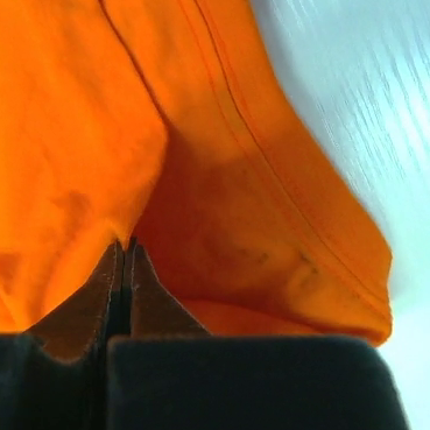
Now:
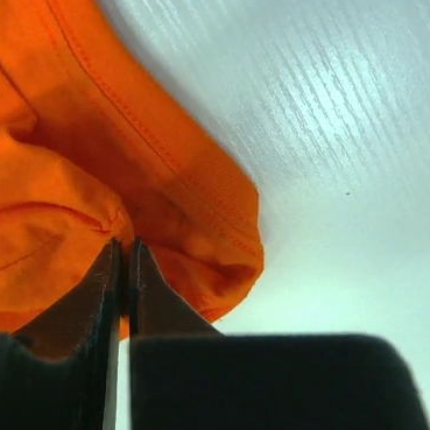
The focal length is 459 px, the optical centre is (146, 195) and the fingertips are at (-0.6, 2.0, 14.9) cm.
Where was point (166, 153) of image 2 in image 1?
[304, 205]
